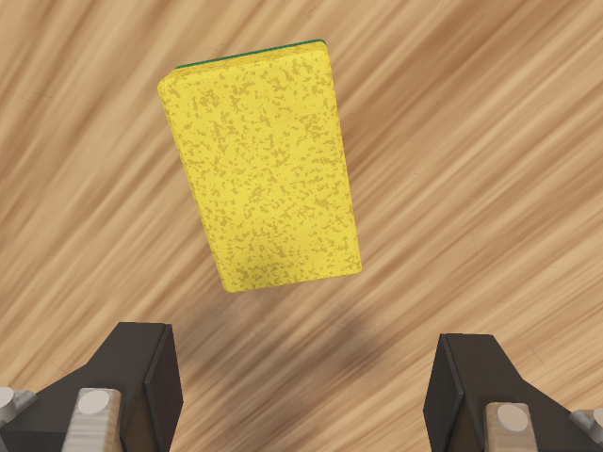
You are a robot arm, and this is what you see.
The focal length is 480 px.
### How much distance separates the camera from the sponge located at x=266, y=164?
Approx. 0.197 metres.

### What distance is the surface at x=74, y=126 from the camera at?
Approx. 0.220 metres.

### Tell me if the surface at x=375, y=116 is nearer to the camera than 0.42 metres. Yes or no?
Yes.

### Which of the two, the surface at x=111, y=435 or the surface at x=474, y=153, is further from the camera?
The surface at x=474, y=153.

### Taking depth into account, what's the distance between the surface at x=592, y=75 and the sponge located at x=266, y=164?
Approx. 0.145 metres.

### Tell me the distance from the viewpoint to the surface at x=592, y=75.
Approx. 0.207 metres.

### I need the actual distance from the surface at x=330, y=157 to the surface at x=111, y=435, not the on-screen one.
Approx. 0.142 metres.

